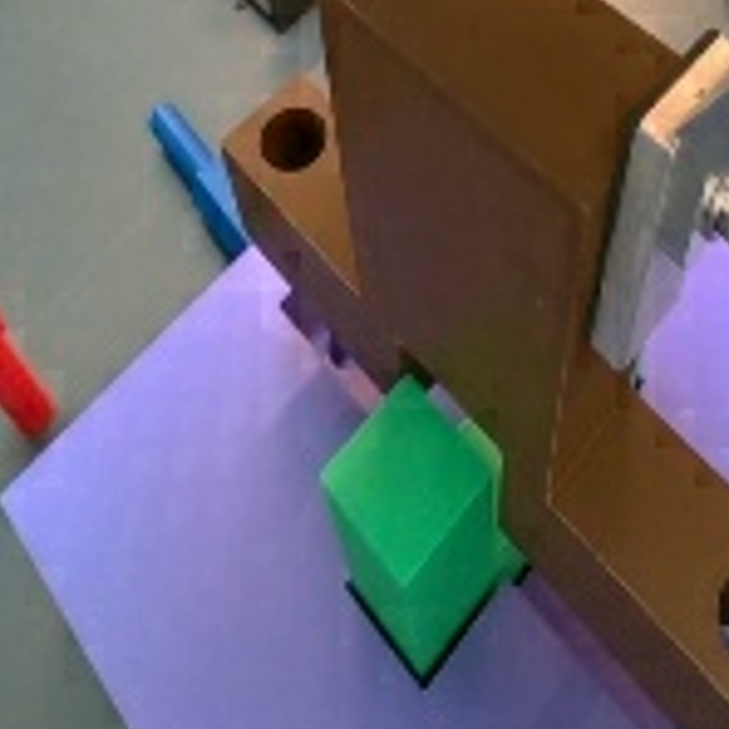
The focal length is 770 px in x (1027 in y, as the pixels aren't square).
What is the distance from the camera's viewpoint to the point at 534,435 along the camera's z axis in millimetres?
162

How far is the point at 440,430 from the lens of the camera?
0.623 ft

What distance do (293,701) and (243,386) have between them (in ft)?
0.267

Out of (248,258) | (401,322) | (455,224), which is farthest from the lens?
(248,258)

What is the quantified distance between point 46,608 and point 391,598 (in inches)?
6.61

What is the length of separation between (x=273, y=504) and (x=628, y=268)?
15.1 cm

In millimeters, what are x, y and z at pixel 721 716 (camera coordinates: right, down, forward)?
(75, 56, 157)

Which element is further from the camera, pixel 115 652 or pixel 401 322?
pixel 115 652

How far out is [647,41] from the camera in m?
0.128

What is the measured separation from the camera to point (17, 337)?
357mm

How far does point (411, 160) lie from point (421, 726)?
12.5 centimetres

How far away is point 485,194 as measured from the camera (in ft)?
0.432

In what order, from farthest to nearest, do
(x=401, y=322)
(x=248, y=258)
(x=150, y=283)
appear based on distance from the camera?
(x=150, y=283)
(x=248, y=258)
(x=401, y=322)

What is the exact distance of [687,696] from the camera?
165 millimetres

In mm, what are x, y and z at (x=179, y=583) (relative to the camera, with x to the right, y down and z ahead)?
(-55, 50, 241)

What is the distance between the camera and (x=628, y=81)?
12.5 centimetres

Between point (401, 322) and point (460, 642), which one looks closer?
point (401, 322)

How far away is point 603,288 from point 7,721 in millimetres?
252

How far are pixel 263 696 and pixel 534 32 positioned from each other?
0.519ft

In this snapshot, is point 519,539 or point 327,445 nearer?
point 519,539

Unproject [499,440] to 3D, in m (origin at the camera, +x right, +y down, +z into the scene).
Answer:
(0.032, 0.013, 0.178)

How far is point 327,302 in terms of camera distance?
8.88 inches

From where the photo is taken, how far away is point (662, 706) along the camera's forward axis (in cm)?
17.7
